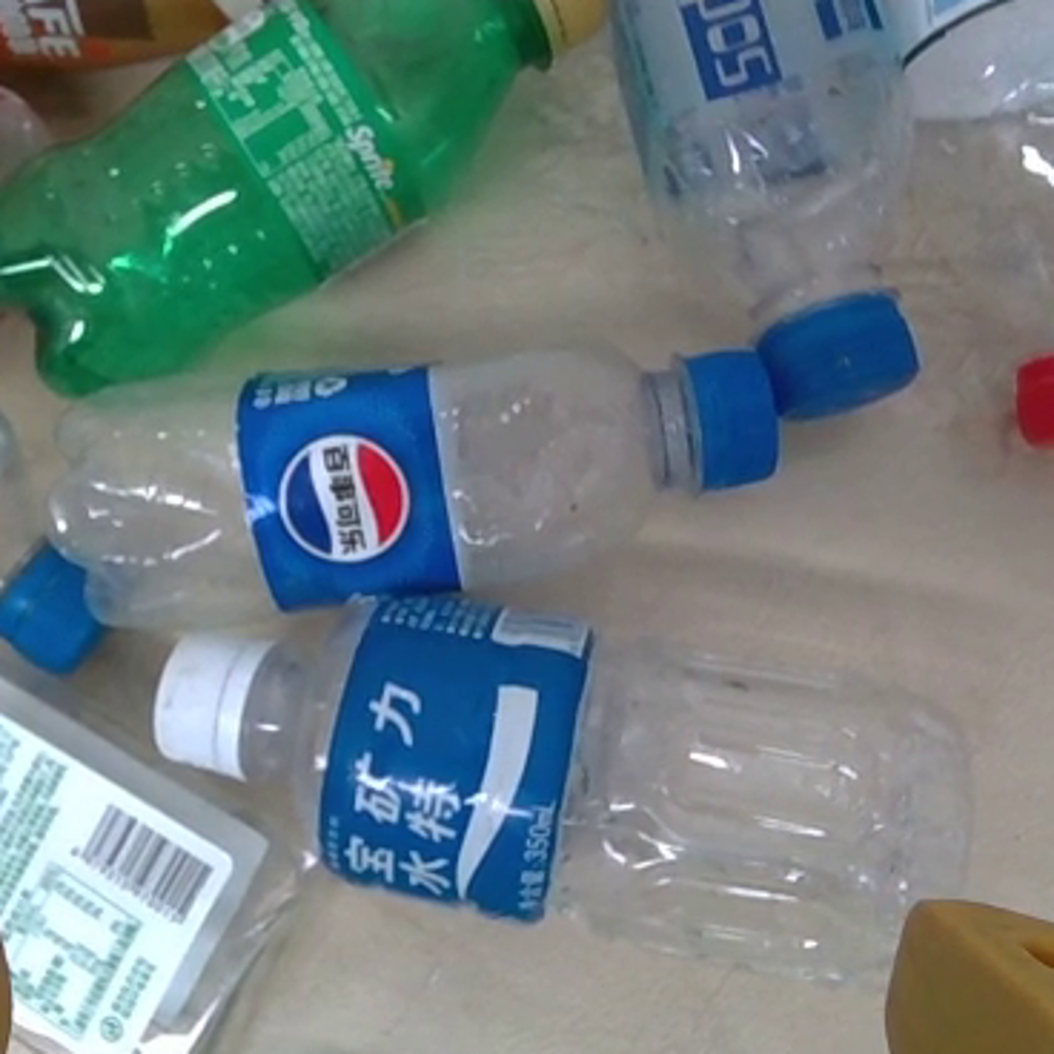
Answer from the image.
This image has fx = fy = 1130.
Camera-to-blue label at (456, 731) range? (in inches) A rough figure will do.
8
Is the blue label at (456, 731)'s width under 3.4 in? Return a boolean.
true
